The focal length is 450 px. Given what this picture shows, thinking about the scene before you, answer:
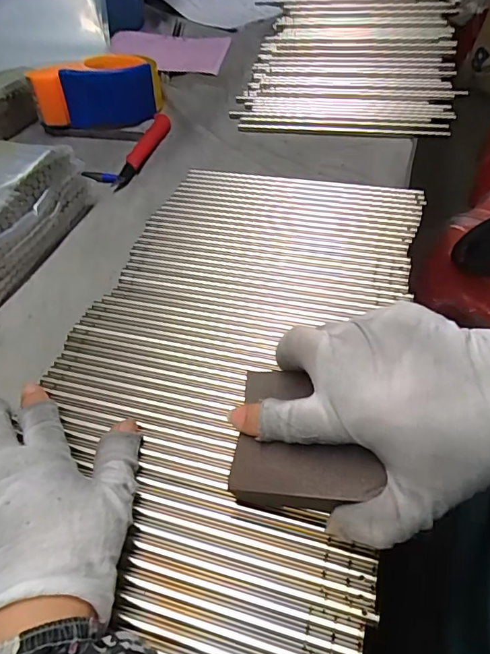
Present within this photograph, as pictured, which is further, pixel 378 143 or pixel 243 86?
pixel 243 86

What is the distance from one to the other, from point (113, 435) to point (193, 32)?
731 mm

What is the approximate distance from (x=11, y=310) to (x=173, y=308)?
135mm

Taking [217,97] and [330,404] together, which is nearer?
[330,404]

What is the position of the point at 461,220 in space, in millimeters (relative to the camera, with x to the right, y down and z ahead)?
(371, -183, 769)

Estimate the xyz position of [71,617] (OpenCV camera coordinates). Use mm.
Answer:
(-68, 113, 175)

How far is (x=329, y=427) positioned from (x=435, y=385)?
5.0 cm

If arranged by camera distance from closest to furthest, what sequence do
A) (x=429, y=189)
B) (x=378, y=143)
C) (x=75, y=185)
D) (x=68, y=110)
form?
(x=75, y=185)
(x=378, y=143)
(x=68, y=110)
(x=429, y=189)

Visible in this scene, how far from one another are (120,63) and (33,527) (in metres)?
0.537

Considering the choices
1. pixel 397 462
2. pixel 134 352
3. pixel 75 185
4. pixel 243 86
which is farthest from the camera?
pixel 243 86

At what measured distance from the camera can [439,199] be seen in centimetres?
147.8

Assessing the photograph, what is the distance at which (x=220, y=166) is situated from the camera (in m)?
0.458

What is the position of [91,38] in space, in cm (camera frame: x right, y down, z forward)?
(-20.9, -39.3, 61.2)

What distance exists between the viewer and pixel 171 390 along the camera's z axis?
0.967ft

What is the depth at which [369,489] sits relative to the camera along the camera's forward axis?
20.8 centimetres

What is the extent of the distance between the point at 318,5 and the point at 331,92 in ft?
0.654

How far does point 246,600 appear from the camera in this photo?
0.703ft

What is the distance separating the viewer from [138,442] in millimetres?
264

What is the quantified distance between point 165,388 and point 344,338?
132 millimetres

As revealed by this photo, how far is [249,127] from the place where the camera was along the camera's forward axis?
1.690 ft

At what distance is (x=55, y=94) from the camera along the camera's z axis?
51.0 cm

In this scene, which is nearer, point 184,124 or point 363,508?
point 363,508

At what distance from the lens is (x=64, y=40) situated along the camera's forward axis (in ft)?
1.980
